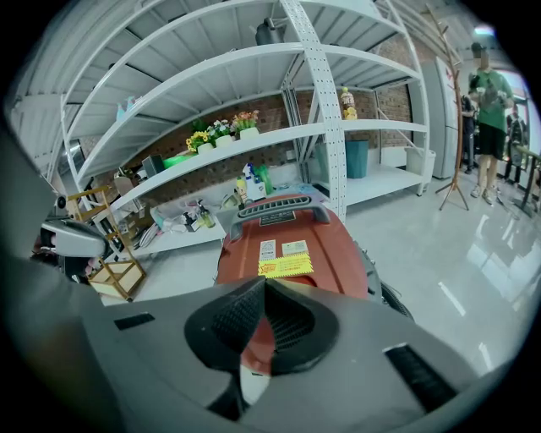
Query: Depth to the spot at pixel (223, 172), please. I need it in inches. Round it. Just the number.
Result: 46
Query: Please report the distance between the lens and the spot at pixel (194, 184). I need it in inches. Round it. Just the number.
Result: 47
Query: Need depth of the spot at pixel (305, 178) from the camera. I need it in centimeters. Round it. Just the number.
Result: 116
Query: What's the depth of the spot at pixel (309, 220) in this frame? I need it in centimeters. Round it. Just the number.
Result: 19
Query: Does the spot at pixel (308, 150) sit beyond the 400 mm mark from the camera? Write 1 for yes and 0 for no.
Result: 1
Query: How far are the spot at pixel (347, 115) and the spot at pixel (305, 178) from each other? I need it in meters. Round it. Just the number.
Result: 0.66
